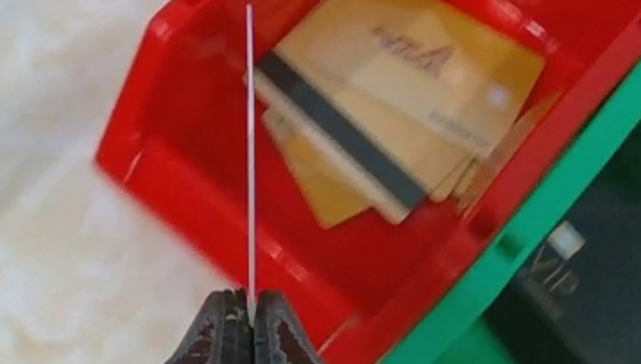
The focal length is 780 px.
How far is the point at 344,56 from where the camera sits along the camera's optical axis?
315 mm

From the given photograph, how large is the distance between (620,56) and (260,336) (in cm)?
17.7

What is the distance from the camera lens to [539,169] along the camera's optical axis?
233 mm

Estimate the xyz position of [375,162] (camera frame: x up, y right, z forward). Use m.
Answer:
(0.007, 0.020, 0.302)

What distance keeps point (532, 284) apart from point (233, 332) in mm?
198

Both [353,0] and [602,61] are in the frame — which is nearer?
[602,61]

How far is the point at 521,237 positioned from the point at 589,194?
0.296ft

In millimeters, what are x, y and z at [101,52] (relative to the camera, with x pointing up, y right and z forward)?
(53, -91, 315)

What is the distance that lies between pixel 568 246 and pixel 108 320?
175 mm

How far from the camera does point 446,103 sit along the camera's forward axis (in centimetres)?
31.2

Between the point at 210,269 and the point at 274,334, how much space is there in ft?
0.604

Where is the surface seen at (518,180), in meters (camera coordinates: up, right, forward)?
(0.000, 0.057, 0.231)

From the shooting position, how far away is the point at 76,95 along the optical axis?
310 millimetres

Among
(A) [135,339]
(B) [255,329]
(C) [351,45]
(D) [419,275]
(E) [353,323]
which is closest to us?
(B) [255,329]

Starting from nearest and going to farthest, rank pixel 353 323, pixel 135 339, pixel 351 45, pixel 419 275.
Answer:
pixel 419 275 → pixel 353 323 → pixel 135 339 → pixel 351 45

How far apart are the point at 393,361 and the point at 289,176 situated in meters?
0.092

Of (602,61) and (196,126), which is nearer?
(602,61)

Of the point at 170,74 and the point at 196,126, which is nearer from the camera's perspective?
the point at 170,74

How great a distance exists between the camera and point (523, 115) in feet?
1.030

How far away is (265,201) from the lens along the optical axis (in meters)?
0.300

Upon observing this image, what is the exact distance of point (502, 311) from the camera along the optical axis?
29.0 cm

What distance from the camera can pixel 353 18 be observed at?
1.053 ft

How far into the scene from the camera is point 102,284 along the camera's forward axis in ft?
0.950
